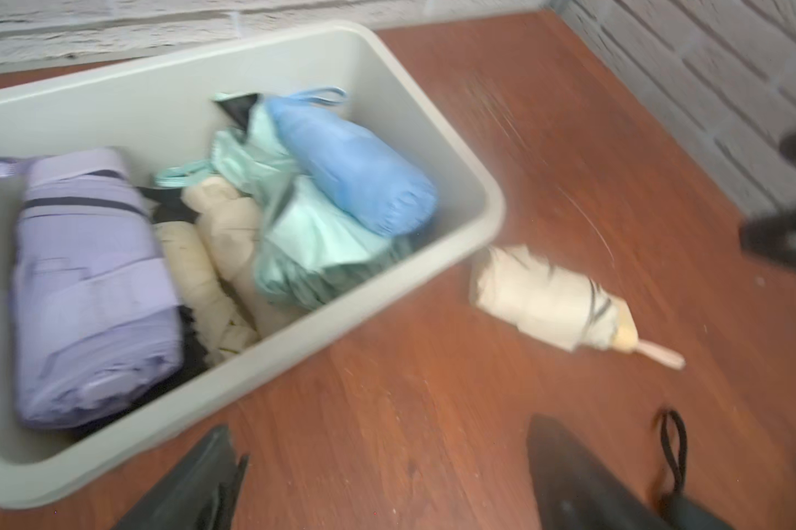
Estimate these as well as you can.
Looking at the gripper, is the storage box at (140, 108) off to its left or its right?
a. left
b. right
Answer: a.
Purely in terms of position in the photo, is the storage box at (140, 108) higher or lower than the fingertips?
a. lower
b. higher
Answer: b.
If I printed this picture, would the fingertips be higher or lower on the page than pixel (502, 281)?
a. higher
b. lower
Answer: b.
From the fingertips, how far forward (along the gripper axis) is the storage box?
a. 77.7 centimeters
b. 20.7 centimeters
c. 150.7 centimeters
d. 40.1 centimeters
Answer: b.
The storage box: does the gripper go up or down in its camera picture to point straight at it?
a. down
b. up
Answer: b.
